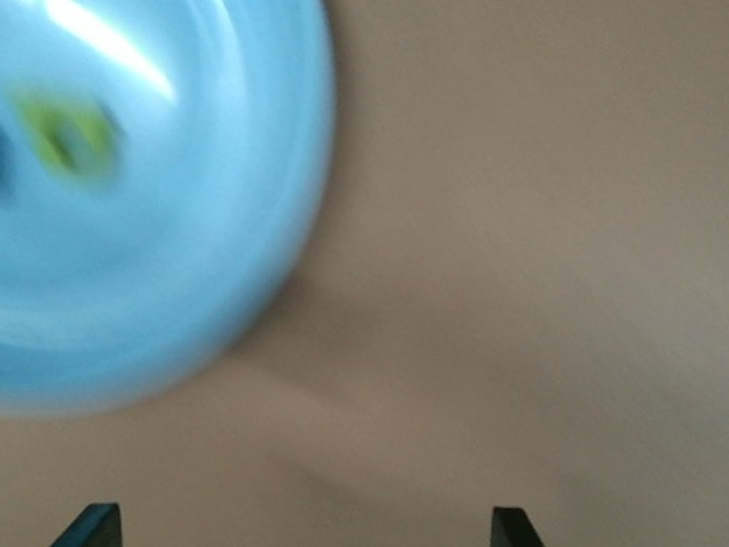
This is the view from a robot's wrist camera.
Q: Could you work out the distance between the spot at (249,513) and the spot at (518,57), in cm?
A: 18.5 cm
Q: Compute the depth of the spot at (249,513) in camera coordinates. In cm, please.
A: 22.8 cm
Q: How much distance lies between the spot at (471,538) and the spot at (176,488), point to point, in cm?
A: 11.2 cm
